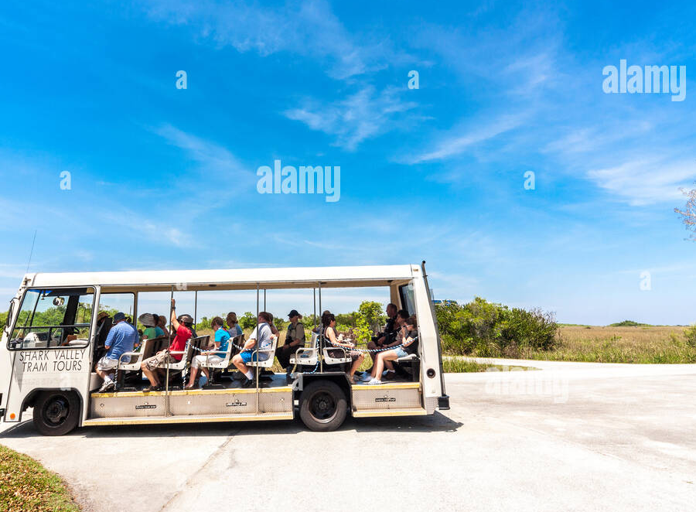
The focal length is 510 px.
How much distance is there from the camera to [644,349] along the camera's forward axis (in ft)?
83.4

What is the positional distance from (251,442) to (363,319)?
1303 cm

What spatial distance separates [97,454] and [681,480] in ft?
24.6

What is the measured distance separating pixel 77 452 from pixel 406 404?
516cm

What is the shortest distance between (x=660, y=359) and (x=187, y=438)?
21998 millimetres

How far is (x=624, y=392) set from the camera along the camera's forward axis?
569 inches

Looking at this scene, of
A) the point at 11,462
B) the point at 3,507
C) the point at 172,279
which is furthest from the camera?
the point at 172,279

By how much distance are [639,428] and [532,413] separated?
1.94 meters

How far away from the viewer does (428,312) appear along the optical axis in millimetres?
8903

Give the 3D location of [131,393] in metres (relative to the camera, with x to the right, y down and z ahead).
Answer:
(-3.60, 2.27, 8.25)

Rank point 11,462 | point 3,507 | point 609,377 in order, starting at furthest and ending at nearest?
1. point 609,377
2. point 11,462
3. point 3,507

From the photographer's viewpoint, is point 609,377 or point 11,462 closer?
point 11,462

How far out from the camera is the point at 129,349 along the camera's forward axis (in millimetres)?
8525

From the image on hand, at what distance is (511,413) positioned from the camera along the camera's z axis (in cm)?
1105

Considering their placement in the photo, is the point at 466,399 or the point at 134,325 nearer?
the point at 134,325

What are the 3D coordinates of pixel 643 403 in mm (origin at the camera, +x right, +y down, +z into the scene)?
(6648, 3318, 12591)

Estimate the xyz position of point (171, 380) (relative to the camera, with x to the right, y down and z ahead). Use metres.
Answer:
(-3.14, 2.20, 8.85)

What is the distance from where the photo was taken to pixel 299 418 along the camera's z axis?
9244 millimetres

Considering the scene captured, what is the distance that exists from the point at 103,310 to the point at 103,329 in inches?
13.4

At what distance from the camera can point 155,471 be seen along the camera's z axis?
21.2 ft

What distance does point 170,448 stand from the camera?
7695 millimetres

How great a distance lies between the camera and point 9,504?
16.1ft

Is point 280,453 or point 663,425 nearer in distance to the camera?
point 280,453
